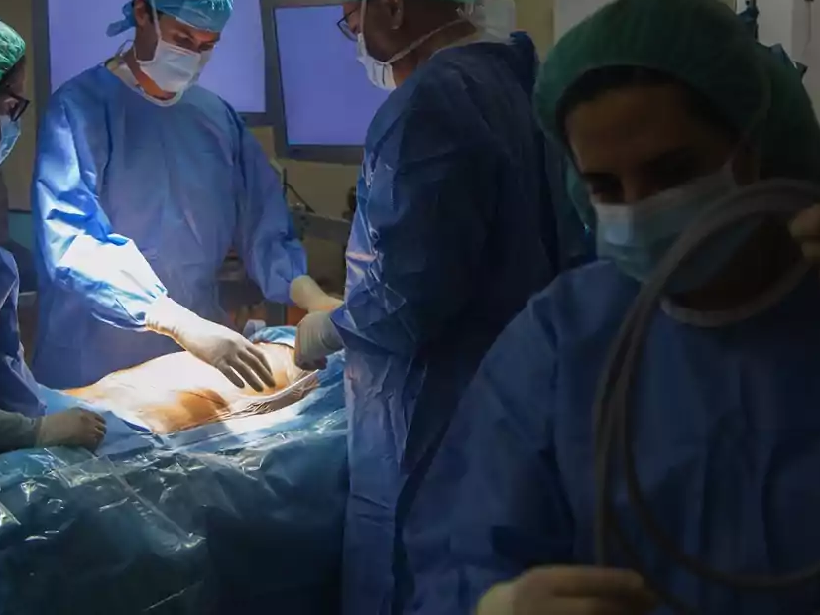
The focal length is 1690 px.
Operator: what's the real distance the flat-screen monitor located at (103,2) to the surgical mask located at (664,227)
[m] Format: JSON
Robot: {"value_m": 1.7}
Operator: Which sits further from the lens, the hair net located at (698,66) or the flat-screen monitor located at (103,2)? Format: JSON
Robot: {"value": "flat-screen monitor"}
